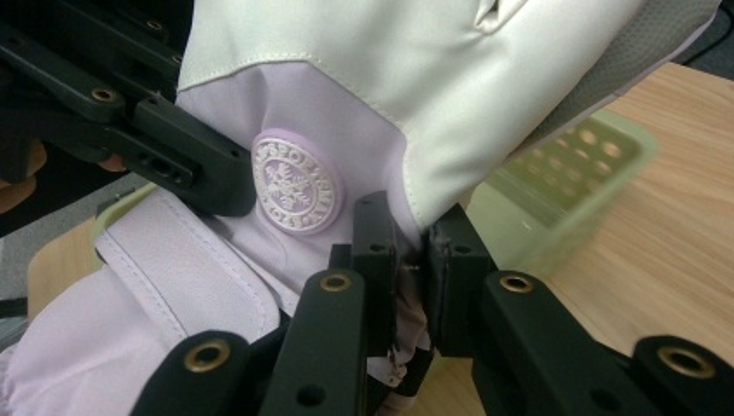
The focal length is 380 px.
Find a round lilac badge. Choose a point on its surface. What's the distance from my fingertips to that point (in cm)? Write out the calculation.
Where the fingertips would meet: at (396, 229), depth: about 11.2 cm
Round lilac badge: at (296, 182), depth: about 10.1 cm
Ahead = object depth - fingertip depth = 10.1 - 11.2 = -1.1 cm
Right of the fingertips: about -2.7 cm
Down from the fingertips: about -1.3 cm
Total distance = sqrt(ahead^2 + right^2 + down^2) = sqrt((-1.1)^2 + (-2.7)^2 + (-1.3)^2) = 3.2 cm
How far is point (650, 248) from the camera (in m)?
0.247
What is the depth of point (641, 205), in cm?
26.7
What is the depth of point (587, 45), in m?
0.071
